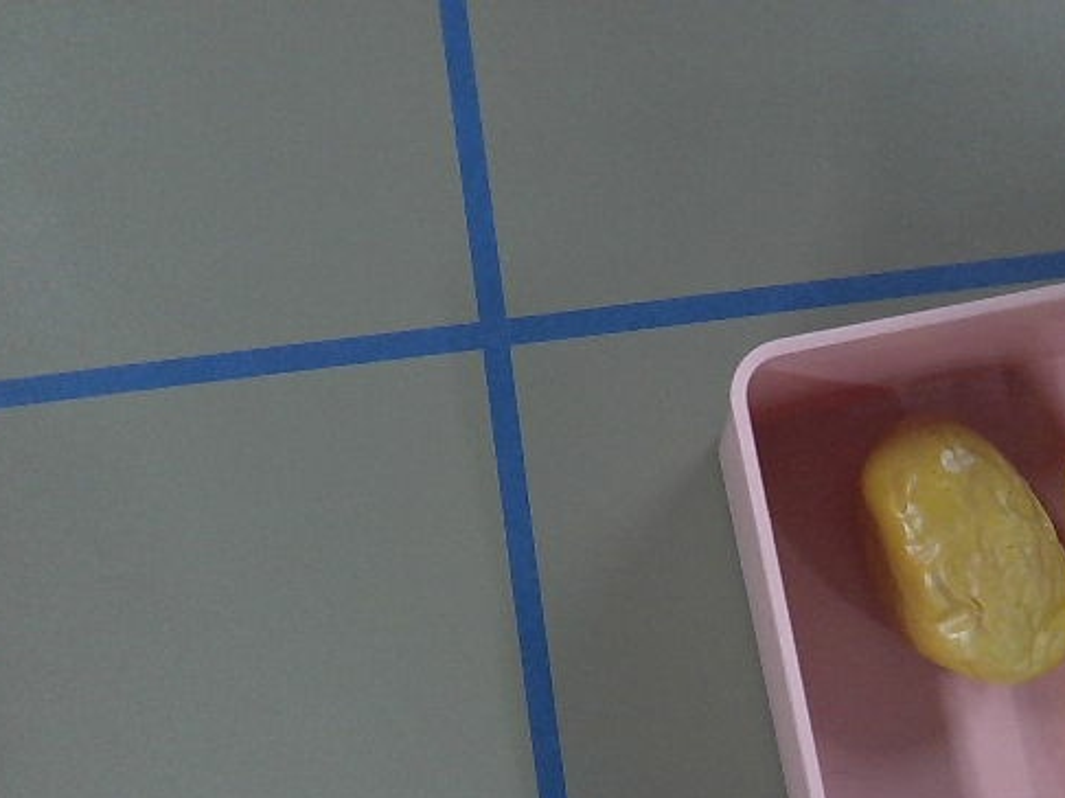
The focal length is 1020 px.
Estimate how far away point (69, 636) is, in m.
0.371
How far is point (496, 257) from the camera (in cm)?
37.8
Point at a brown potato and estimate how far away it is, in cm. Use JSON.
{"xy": [969, 553], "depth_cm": 32.7}
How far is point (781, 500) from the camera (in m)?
0.376
